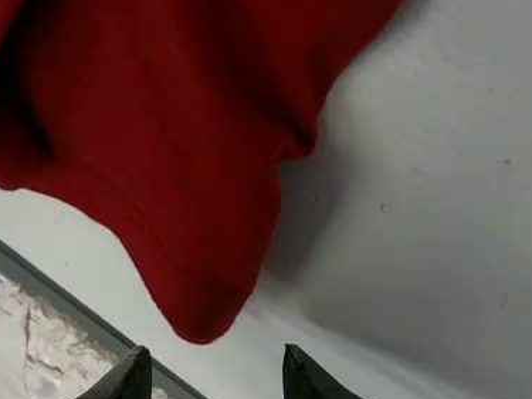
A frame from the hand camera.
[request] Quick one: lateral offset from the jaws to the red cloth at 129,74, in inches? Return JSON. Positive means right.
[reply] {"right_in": -0.8}
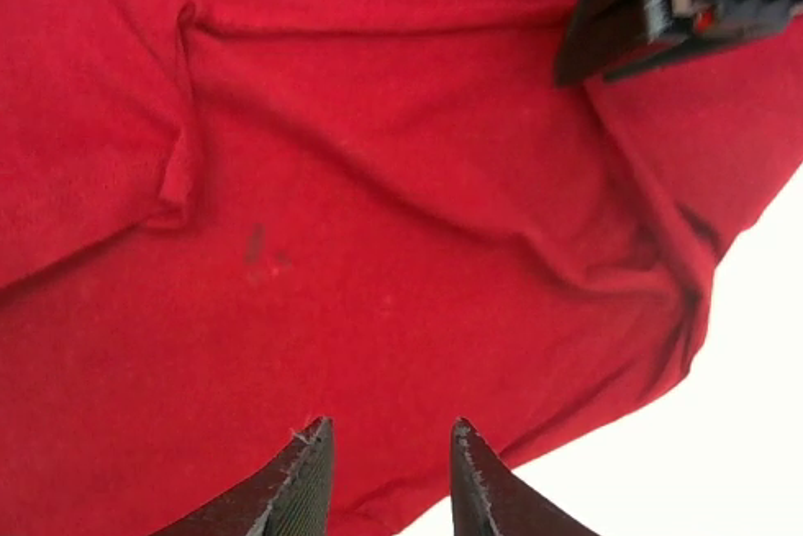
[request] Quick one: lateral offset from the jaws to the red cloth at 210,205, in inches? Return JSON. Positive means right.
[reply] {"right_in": -3.3}
